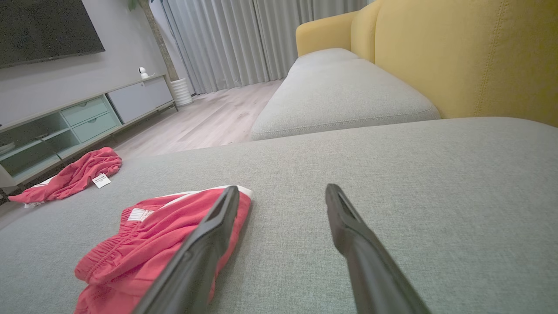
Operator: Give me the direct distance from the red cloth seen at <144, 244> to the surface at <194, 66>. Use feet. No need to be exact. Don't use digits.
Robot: Fourteen feet
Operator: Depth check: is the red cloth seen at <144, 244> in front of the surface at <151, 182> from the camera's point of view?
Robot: Yep
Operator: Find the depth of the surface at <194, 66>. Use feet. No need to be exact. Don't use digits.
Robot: Twelve feet
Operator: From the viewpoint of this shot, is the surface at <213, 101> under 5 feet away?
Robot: Nope
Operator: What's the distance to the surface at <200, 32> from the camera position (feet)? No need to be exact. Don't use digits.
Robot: Eleven feet
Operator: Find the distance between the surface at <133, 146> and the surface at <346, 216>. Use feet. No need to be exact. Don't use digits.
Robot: Eight feet
